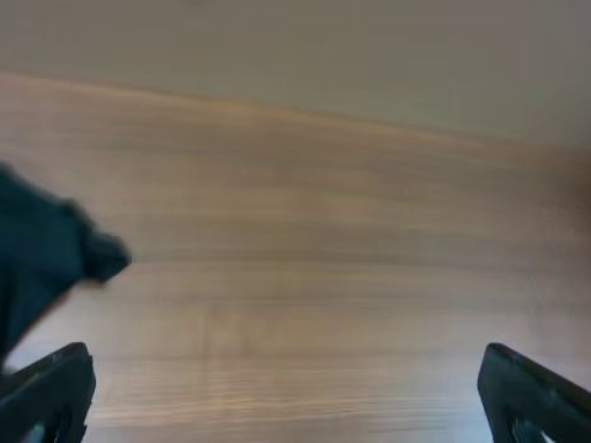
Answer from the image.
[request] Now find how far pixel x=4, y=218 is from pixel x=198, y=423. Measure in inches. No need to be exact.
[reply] 9 inches
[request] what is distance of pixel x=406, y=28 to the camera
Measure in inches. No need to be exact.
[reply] 18 inches
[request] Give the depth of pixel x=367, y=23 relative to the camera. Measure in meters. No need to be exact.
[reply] 0.45 meters
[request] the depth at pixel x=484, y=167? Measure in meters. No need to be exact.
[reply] 0.59 meters
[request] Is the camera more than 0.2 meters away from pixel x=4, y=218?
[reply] yep
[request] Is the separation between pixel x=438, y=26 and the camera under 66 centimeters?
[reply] yep
